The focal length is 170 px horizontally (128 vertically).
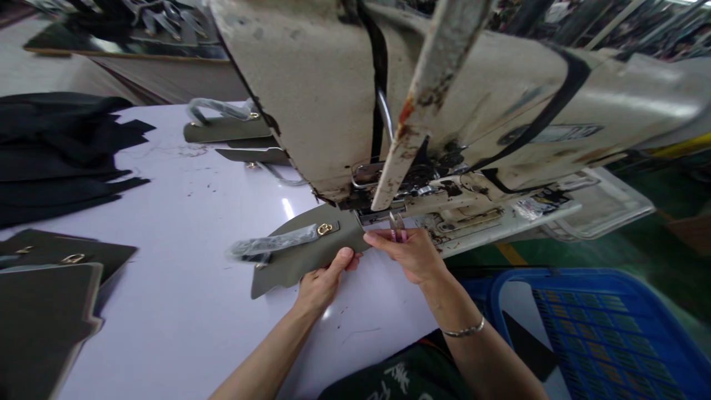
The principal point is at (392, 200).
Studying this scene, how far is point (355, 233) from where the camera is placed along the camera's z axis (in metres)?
0.246

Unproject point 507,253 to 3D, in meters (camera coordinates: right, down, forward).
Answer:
(0.864, 0.532, 1.315)

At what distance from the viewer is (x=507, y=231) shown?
1.625 feet

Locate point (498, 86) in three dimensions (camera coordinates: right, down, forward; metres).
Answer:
(0.050, -0.072, 0.082)

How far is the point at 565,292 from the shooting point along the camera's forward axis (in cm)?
64.9

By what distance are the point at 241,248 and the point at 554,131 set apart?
356 millimetres

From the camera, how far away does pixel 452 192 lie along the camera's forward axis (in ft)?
1.099

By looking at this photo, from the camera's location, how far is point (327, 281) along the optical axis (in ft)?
0.713

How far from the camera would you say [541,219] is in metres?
0.538

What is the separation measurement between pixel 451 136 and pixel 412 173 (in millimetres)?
40

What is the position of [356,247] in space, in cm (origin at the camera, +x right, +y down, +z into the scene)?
(-5.2, 8.9, 24.8)

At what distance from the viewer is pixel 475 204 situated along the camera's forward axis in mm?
366

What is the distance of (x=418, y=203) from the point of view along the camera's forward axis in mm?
313

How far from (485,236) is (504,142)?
16.69 inches

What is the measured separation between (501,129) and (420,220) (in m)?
0.365

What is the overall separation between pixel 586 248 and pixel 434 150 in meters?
2.435

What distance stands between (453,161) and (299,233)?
0.230m

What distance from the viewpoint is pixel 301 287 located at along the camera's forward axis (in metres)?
0.230
